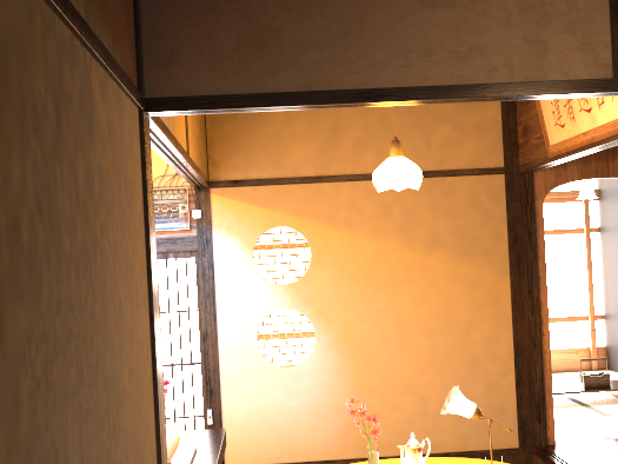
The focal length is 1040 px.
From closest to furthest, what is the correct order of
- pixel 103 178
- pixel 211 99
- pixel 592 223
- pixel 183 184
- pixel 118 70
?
pixel 103 178 → pixel 118 70 → pixel 211 99 → pixel 183 184 → pixel 592 223

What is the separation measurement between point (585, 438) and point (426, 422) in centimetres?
125

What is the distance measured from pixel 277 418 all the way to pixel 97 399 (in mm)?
5179

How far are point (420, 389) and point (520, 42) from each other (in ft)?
13.9

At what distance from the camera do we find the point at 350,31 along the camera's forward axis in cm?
366

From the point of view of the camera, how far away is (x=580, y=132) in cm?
599

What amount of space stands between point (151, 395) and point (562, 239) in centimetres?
1345

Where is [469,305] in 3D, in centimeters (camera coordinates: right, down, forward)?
(117, 54, 756)

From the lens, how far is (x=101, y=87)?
275cm

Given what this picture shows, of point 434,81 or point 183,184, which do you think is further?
point 183,184

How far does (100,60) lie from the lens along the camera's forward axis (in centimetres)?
268

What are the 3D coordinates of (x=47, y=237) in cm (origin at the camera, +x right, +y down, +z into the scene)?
(-49, 1, 197)

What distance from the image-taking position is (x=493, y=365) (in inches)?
298

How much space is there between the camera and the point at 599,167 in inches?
300

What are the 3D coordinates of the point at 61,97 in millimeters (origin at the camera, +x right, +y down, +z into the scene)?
(-513, -279, 2187)

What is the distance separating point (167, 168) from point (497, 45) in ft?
13.7

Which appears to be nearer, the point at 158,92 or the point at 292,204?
the point at 158,92

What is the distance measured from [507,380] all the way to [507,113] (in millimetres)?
1950

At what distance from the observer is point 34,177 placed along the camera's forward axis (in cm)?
189

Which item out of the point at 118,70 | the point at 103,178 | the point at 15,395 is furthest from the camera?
the point at 118,70

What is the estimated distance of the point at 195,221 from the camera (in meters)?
7.50

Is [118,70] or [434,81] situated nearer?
[118,70]

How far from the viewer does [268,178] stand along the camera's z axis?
24.7 ft
